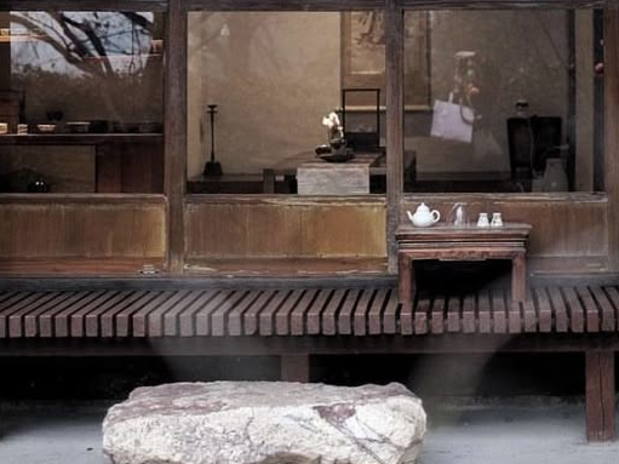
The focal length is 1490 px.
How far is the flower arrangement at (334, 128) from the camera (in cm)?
996.9
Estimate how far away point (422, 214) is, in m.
8.70
